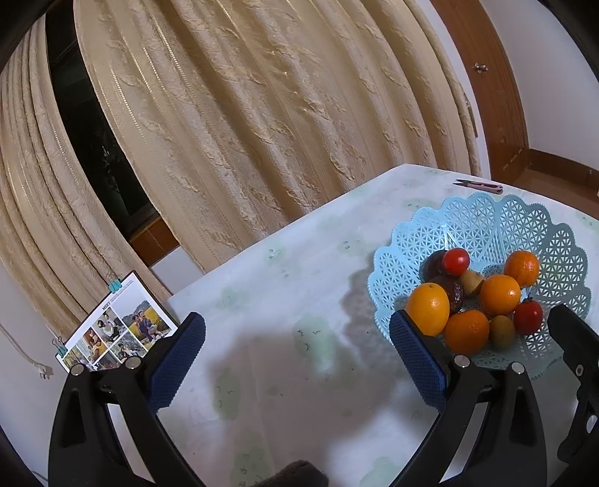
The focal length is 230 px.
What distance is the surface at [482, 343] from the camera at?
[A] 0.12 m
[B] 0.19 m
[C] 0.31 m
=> [A] 0.12 m
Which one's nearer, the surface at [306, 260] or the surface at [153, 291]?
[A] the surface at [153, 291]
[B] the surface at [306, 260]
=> [B] the surface at [306, 260]
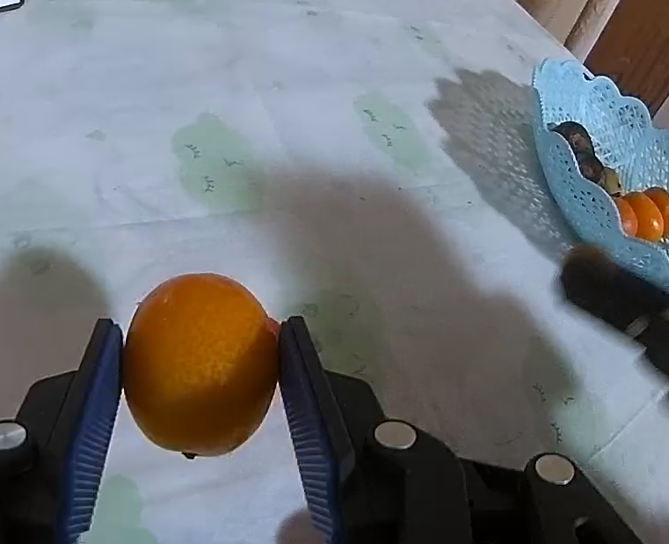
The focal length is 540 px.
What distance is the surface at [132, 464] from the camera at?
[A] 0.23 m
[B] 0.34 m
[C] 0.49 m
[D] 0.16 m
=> [D] 0.16 m
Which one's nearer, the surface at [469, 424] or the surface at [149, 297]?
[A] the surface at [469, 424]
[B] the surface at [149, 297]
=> [B] the surface at [149, 297]
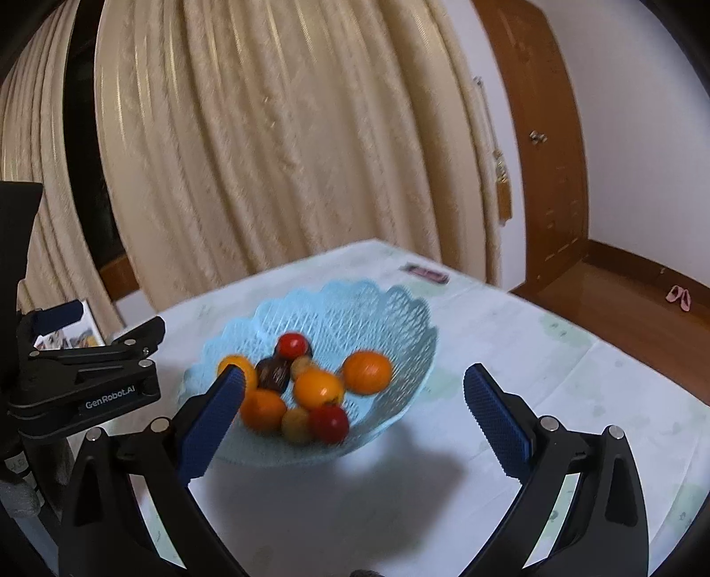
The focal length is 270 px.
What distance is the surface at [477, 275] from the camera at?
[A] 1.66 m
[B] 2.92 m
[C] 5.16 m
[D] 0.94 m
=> [D] 0.94 m
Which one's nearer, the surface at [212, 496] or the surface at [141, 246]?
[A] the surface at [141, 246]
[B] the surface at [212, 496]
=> [B] the surface at [212, 496]
